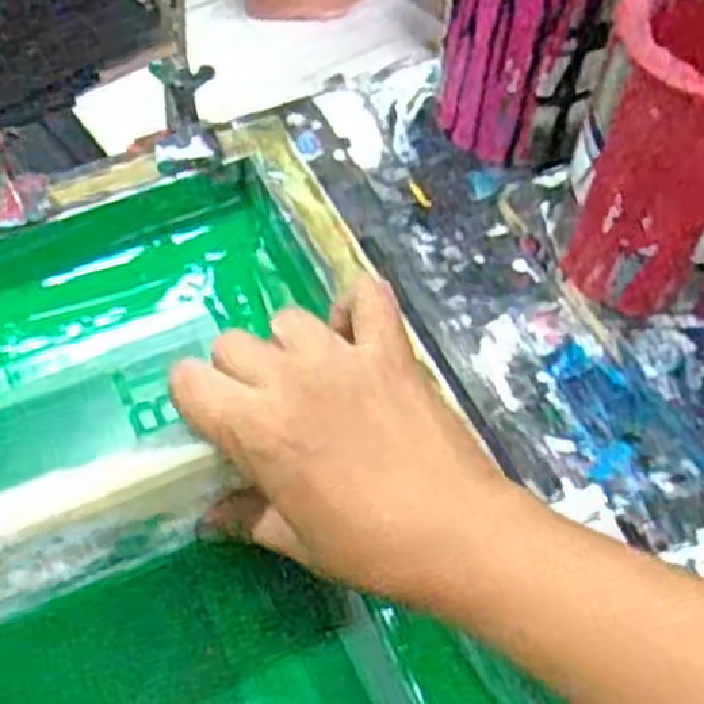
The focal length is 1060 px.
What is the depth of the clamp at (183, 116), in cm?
60.7
